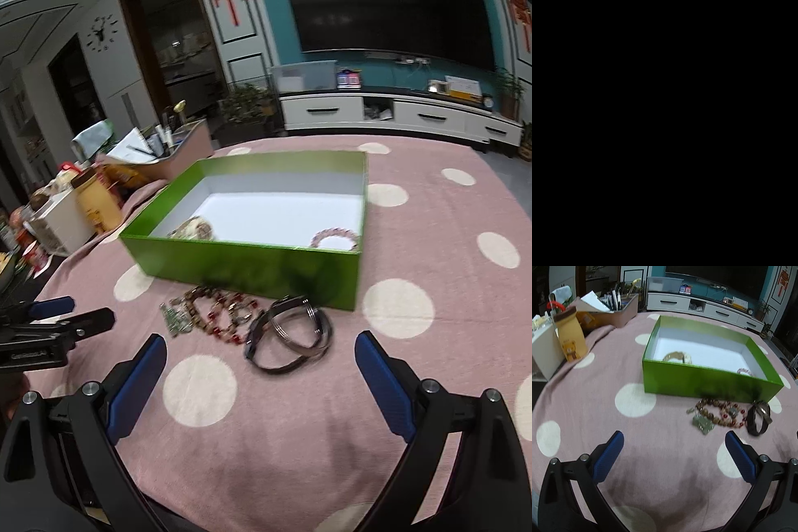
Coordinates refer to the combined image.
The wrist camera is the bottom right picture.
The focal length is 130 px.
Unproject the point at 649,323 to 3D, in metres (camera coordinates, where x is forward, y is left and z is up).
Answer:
(0.396, 0.060, 0.272)

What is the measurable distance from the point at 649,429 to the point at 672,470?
0.069 m

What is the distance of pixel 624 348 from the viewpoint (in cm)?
29.4

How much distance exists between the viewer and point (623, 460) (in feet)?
0.498

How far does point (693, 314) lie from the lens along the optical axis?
5.028 feet

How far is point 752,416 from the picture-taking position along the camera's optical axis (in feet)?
0.599

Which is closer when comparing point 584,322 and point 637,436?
point 637,436

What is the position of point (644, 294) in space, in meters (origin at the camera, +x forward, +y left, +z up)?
(1.326, 0.335, 1.505)

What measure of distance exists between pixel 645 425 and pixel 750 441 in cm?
18.4

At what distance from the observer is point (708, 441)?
17.8cm

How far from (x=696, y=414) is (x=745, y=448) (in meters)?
0.129

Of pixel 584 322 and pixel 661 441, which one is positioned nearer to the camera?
pixel 661 441

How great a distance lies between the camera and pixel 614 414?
19.2cm

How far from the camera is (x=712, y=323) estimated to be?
1.541 feet

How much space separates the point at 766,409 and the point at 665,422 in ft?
0.658

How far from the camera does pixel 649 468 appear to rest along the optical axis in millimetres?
150

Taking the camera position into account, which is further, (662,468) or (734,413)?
(734,413)

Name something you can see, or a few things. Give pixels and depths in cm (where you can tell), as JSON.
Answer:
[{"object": "white box", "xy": [541, 356]}, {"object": "green box", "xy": [707, 387], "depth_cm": 19.4}, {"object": "pink bead bracelet", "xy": [745, 371]}, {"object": "green pendant", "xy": [703, 424], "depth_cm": 18.4}, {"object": "cream watch", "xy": [678, 357], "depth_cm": 25.6}, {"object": "yellow bear jar", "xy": [571, 338]}]
